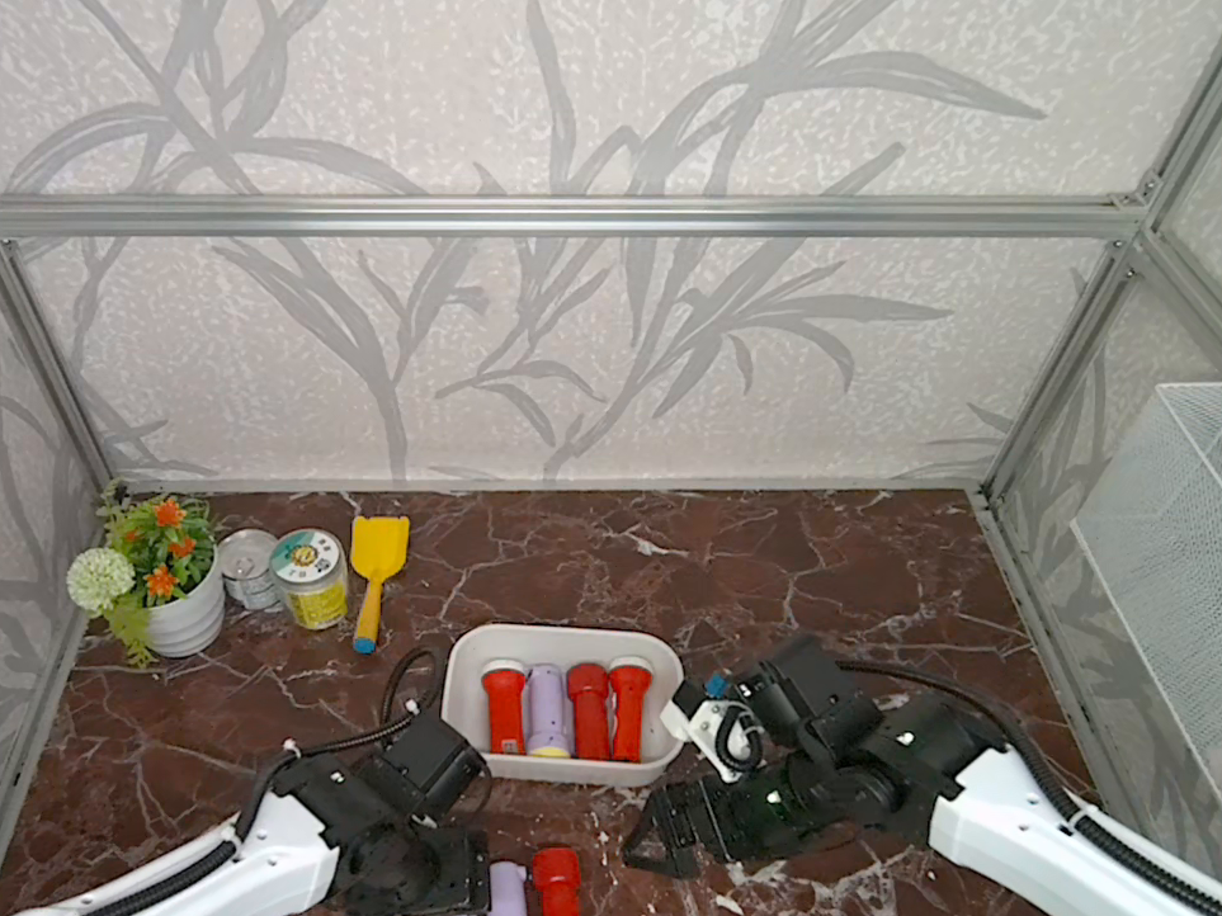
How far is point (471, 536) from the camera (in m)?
1.196
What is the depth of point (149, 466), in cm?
124.8
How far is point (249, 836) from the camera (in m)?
0.545
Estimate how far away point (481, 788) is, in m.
0.702
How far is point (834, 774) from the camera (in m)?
0.590
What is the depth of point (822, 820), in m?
0.648
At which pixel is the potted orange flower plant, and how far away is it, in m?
(157, 579), 0.969 m
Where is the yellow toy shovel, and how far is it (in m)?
(380, 544), 1.161 m
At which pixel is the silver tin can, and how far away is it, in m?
(254, 576), 1.071 m
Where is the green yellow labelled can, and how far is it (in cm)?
(311, 565), 104.4 cm
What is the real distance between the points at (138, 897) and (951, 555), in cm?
103.2
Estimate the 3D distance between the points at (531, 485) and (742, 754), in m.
0.620
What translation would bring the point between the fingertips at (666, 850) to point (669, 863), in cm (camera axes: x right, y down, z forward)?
-1.2, -1.7, -8.7
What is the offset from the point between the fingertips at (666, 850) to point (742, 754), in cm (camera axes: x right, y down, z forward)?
4.8, -9.1, -5.8
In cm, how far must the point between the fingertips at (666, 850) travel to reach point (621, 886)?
15.1
